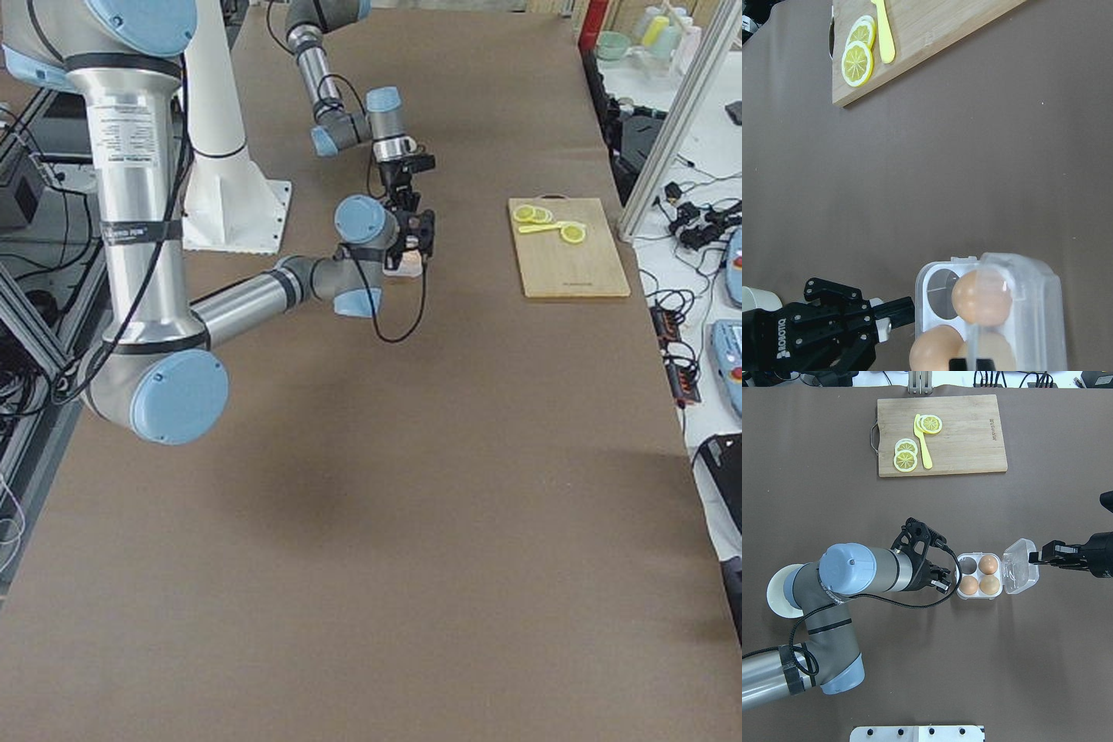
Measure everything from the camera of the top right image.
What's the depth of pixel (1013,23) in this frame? 33.8 cm from the camera.
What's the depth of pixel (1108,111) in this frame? 26.6 cm from the camera.
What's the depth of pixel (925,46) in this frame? 39.4 cm from the camera.
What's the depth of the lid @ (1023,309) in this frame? 23.8 cm from the camera.
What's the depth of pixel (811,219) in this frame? 53.3 cm from the camera.
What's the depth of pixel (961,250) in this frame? 34.1 cm from the camera.
